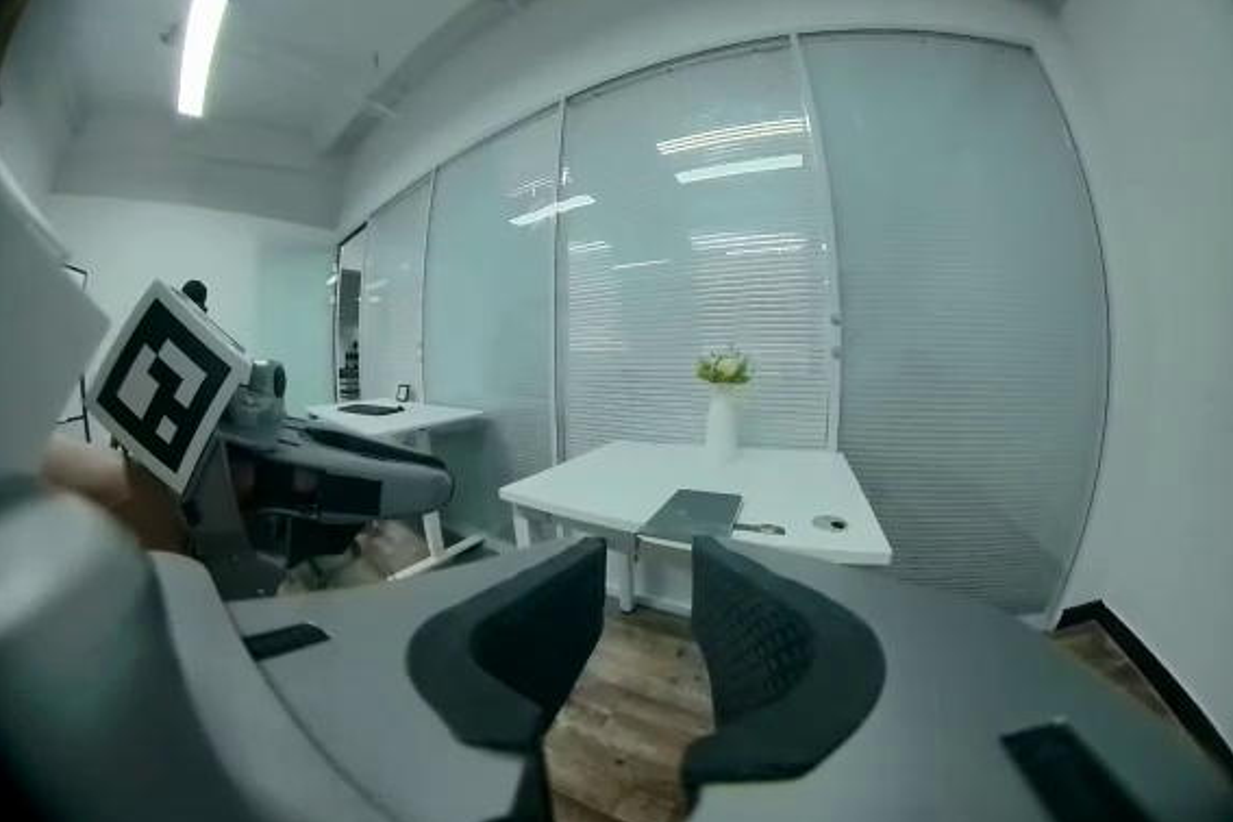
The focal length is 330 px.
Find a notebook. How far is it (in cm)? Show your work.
Position in the image: (692, 516)
Opposite edges: (653, 516), (738, 516)
Size in pixels = 738 - 653 = 85 px
Actual size: about 15.0 cm
Distance = focal length * actual size / size in pixels = 330 * 15.0 / 85 = 58.2 cm
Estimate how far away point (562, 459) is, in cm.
136.3
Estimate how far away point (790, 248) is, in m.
1.00
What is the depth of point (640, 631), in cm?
106.5
